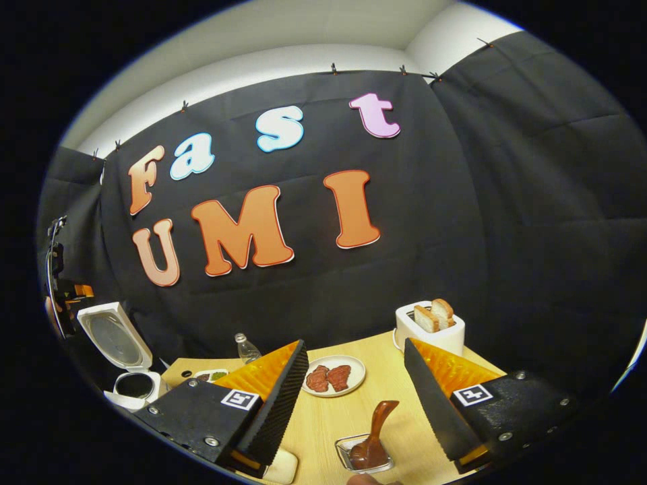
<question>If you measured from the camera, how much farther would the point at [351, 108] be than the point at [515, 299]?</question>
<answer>The depth gap between the point at [515, 299] and the farther point at [351, 108] is 197 millimeters.</answer>
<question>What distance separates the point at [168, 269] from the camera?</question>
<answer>The camera is separated from the point at [168, 269] by 795 millimeters.</answer>
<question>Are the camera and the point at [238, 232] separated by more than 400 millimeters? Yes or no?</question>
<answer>Yes</answer>
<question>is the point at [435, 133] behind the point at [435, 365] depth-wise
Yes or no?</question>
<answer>Yes</answer>
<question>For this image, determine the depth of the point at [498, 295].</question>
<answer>From the lens, the point at [498, 295] is about 725 millimeters away.</answer>
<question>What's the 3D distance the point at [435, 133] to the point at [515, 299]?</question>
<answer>The estimated distance from the point at [515, 299] to the point at [435, 133] is 961 millimeters.</answer>
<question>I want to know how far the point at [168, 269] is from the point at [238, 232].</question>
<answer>The point at [238, 232] lies at a distance from the point at [168, 269] of about 425 millimeters.</answer>
